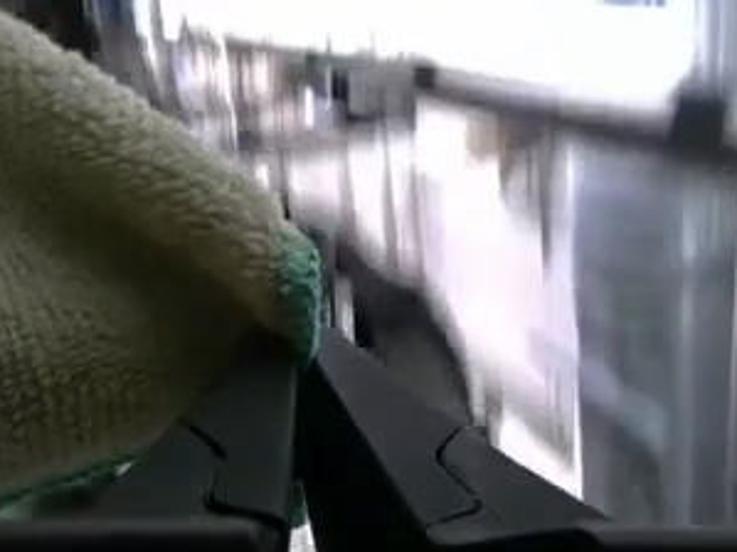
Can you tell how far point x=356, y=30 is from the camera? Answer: around 11.0 ft
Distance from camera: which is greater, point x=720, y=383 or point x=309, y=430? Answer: point x=720, y=383
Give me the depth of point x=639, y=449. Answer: around 10.4 ft
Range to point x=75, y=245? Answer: around 0.3 ft
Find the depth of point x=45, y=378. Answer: around 0.3 ft
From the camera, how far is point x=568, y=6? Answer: around 8.4 ft
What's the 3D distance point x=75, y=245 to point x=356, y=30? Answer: around 11.2 ft
